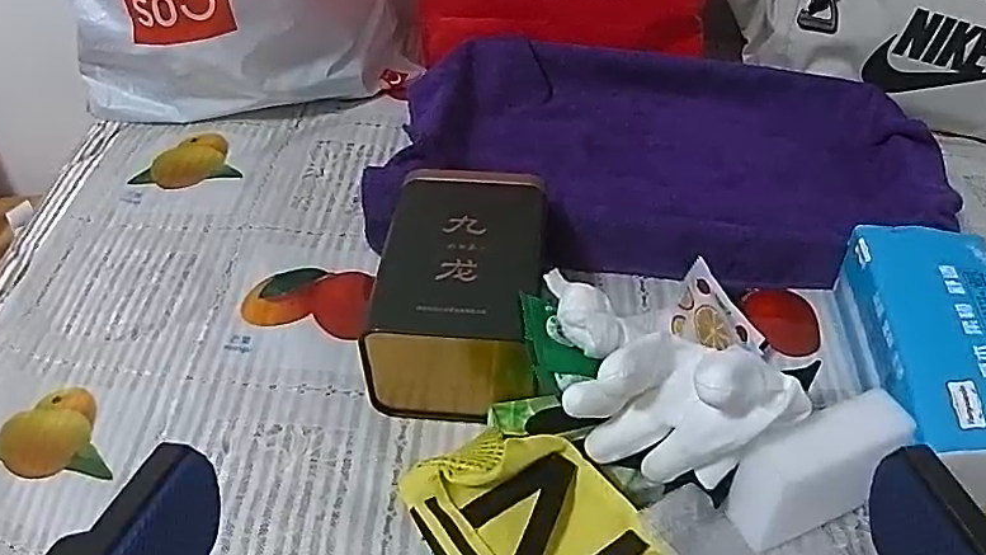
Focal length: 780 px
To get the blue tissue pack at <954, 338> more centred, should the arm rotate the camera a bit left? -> no
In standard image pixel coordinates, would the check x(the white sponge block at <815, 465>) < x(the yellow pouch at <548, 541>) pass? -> no
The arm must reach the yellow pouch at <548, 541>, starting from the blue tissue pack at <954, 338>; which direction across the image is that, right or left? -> left
